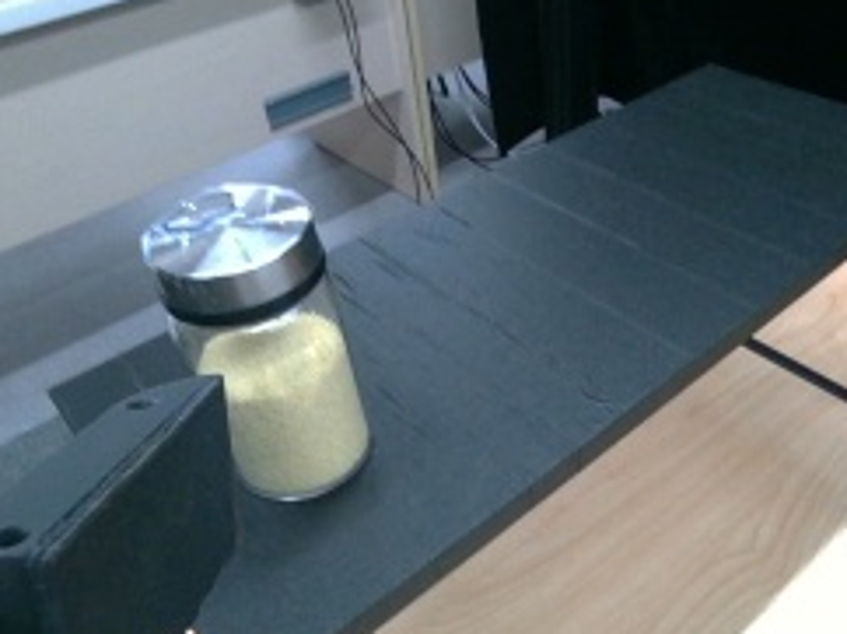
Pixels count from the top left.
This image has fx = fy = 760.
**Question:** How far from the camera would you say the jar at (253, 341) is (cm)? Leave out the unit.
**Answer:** 21.4

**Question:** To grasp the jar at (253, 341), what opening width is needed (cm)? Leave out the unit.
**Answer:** 4.5

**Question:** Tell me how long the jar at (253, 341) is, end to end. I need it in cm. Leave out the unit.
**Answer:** 10.4

